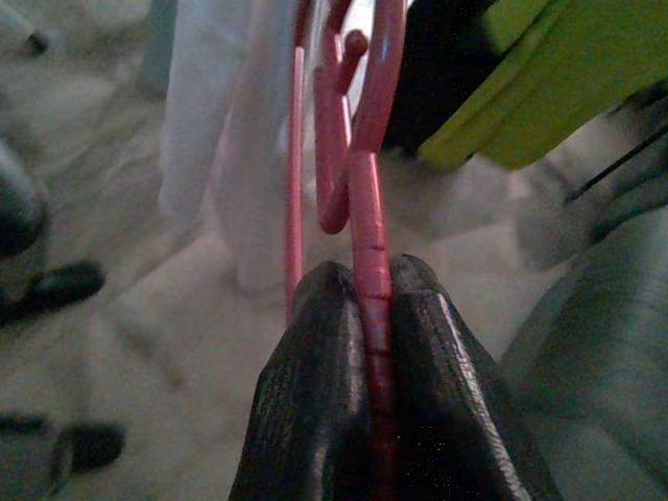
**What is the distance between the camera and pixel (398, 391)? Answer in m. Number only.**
0.066

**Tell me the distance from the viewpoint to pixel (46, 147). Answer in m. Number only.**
0.845

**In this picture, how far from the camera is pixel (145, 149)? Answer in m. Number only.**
0.894

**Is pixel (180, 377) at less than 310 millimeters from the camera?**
no

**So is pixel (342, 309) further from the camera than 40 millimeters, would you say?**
yes

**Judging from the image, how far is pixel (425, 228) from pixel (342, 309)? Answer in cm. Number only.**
97.0

